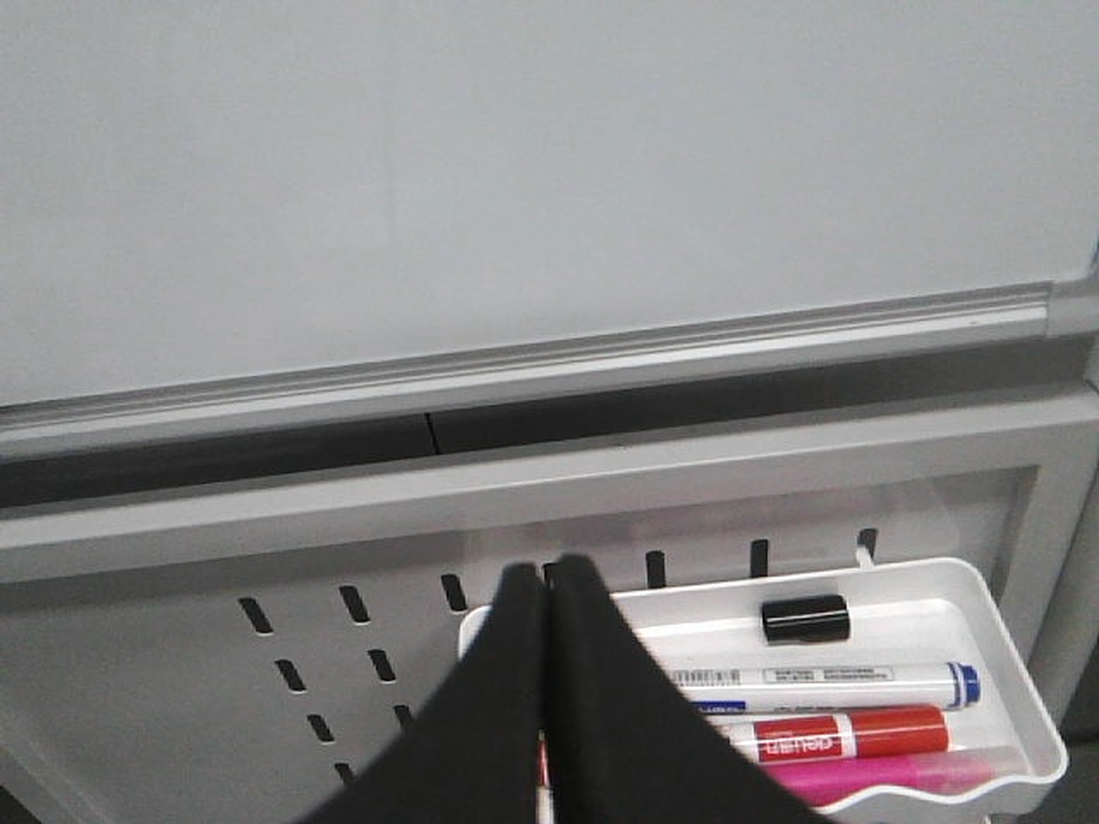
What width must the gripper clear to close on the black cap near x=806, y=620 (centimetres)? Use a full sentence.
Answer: Edge to edge, the black cap near x=806, y=620 spans 1.7 centimetres.
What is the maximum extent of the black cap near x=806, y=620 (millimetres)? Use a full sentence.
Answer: Physically, the black cap near x=806, y=620 is about 32 millimetres in length.
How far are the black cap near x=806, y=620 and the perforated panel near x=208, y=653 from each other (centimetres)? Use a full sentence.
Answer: The distance from the black cap near x=806, y=620 to the perforated panel near x=208, y=653 is 24.3 centimetres.
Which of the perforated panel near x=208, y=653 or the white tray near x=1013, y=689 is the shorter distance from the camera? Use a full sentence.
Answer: Between the perforated panel near x=208, y=653 and the white tray near x=1013, y=689, the one closer to the camera is the white tray.
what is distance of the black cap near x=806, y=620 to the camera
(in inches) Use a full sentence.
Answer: From the viewpoint of this photo, the black cap near x=806, y=620 is 12.6 inches away.
